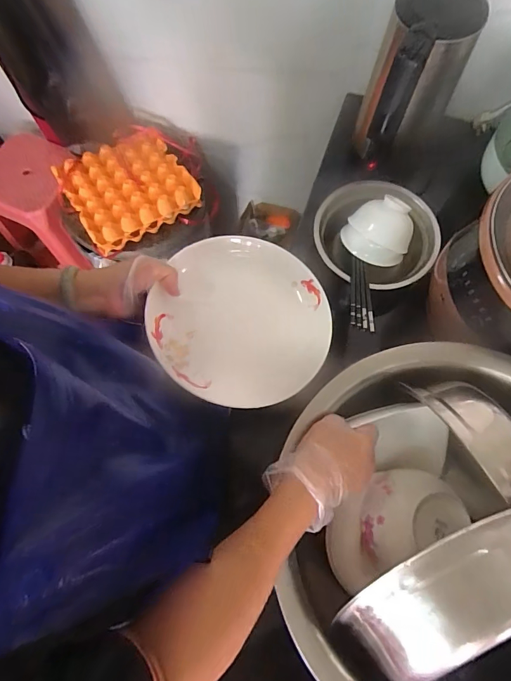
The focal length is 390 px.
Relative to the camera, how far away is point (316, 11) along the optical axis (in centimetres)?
75.8

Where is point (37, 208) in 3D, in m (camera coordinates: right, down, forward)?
(-0.700, -0.424, 1.264)

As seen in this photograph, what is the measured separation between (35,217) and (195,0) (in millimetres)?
783

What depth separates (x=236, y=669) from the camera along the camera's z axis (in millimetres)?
600

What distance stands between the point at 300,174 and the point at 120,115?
52.8 centimetres

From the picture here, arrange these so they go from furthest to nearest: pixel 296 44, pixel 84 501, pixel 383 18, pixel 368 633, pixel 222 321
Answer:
pixel 296 44 → pixel 383 18 → pixel 222 321 → pixel 368 633 → pixel 84 501

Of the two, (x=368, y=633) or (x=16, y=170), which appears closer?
(x=368, y=633)

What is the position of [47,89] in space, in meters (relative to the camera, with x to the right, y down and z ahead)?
(-0.531, -0.640, 1.006)

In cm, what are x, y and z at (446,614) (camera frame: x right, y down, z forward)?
(17.0, 24.4, 35.2)

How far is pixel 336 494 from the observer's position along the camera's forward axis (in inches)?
16.10

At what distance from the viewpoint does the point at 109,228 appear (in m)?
1.009

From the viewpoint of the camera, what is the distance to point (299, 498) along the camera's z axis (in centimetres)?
37.1

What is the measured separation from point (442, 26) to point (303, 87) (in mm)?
403

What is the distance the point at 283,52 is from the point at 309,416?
806 millimetres

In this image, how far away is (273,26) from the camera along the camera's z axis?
81.9cm

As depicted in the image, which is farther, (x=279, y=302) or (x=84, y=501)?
(x=279, y=302)

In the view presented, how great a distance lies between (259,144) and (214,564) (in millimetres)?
1069

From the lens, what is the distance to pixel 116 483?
28.8 cm

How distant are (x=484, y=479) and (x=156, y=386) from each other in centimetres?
44.1

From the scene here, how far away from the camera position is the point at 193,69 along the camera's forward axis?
3.189 feet

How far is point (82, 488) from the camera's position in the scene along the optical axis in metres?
0.256

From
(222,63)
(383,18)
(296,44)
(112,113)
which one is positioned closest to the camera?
(383,18)

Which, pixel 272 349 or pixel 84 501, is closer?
pixel 84 501
